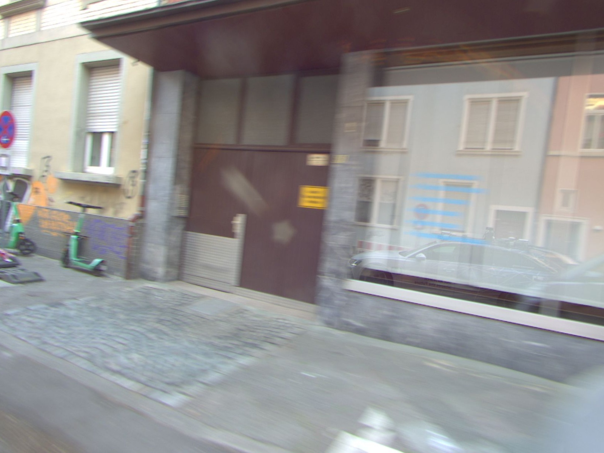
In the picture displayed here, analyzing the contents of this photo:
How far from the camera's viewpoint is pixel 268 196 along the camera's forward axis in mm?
5707

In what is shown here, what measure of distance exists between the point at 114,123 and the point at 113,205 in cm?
156

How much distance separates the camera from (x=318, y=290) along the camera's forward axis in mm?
5220

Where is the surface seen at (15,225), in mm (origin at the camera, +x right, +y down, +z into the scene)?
(-5567, -10, 7647)

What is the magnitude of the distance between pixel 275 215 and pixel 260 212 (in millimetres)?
289

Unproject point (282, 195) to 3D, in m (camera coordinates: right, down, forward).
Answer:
(-0.28, -0.44, 5.62)

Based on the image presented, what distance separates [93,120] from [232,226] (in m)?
3.95

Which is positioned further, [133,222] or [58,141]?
[58,141]

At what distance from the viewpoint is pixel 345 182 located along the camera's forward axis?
467 cm

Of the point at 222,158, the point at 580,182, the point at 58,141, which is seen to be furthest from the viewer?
the point at 58,141

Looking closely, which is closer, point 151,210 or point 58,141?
point 151,210

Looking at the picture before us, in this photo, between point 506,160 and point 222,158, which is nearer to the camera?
point 506,160

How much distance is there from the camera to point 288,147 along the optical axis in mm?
5597

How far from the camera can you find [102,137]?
8.21m

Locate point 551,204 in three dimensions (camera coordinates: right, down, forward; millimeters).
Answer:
(2799, -244, 4008)

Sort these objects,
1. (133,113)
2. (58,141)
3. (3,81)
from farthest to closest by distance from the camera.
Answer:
1. (3,81)
2. (58,141)
3. (133,113)

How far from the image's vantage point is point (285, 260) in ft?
18.1

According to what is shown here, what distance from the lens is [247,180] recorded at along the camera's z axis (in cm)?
590

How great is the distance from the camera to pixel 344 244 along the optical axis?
4.65 metres

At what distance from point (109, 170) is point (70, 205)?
40.3 inches

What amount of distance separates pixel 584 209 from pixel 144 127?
6.53 m

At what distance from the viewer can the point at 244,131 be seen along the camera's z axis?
597cm

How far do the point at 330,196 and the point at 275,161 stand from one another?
1.27 metres
